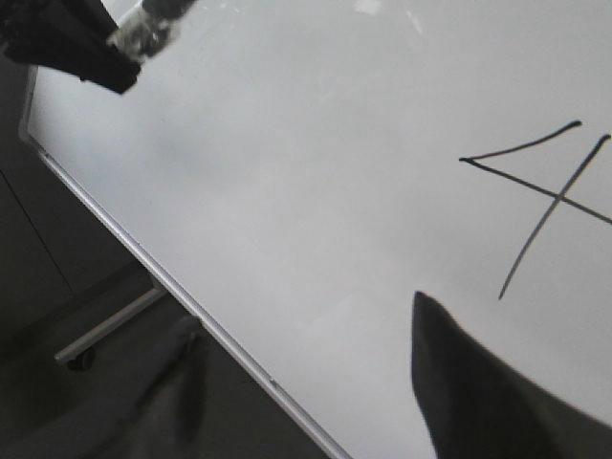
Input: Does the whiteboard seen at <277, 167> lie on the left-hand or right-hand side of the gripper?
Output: Left.
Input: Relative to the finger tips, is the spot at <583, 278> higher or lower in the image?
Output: Higher.
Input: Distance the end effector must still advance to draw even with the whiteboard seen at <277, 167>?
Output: 329mm.
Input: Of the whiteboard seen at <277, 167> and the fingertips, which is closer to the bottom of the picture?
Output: The fingertips.
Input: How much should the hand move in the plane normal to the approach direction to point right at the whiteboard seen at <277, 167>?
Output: 29mm to the left, 39mm down.
